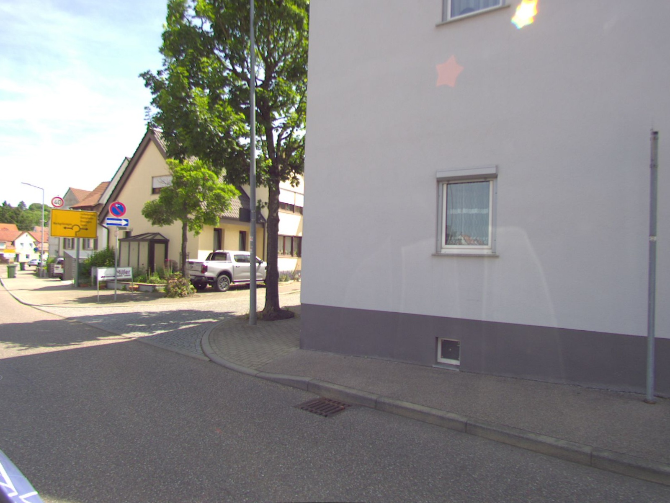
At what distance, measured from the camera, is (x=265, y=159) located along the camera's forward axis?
982cm

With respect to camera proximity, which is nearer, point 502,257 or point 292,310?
point 502,257

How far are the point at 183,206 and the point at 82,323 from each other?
26.5 ft

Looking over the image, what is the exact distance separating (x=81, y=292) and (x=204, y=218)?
19.6ft

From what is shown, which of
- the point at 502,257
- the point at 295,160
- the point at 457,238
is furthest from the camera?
the point at 295,160

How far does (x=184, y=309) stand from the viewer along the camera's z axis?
39.8 feet

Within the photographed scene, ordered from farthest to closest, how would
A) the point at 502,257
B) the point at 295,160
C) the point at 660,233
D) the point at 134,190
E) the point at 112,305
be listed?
the point at 134,190
the point at 112,305
the point at 295,160
the point at 502,257
the point at 660,233

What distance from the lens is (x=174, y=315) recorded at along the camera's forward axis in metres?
11.0

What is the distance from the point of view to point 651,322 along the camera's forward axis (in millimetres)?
4611

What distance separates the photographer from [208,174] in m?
16.4

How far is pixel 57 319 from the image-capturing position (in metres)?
10.3

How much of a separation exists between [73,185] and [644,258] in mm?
63730

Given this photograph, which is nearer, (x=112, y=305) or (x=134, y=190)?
(x=112, y=305)

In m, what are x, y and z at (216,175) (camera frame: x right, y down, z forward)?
(-4.80, -2.97, 16.80)

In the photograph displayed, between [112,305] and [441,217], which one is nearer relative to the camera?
[441,217]

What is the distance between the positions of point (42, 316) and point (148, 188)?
13389mm

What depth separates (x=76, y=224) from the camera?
2304cm

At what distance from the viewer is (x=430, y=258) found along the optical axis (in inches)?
233

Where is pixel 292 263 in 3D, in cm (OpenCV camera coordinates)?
(-270, 72, 2634)

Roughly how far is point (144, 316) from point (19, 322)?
2.65 meters

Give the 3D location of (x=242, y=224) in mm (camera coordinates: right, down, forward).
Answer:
(-5293, -1503, 23725)

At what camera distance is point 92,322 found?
32.4ft

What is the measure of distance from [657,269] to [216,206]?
54.3 ft
